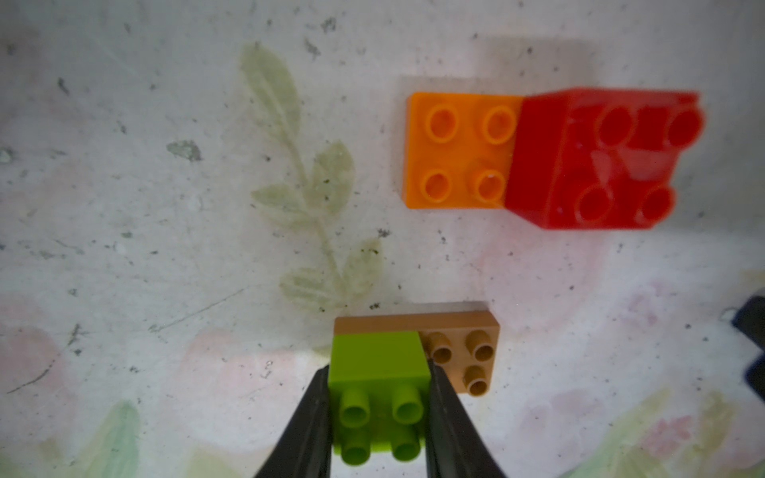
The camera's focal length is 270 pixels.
Facing the same way as the lens, would the red square lego located at column 601, row 143 be off to your left or right? Return JSON.
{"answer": "right"}
Pulled directly away from the camera, would the red square lego located at column 601, row 143 lead the way ahead of the brown lego located at column 458, row 335? Return JSON.
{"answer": "no"}
Would the red square lego located at column 601, row 143 have to move leftward in the picture to reach its centre? Return JSON.
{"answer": "yes"}
Dragging both straight at the camera, does the brown lego located at column 458, row 335 reach it before the red square lego located at column 601, row 143? Return JSON.
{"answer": "no"}
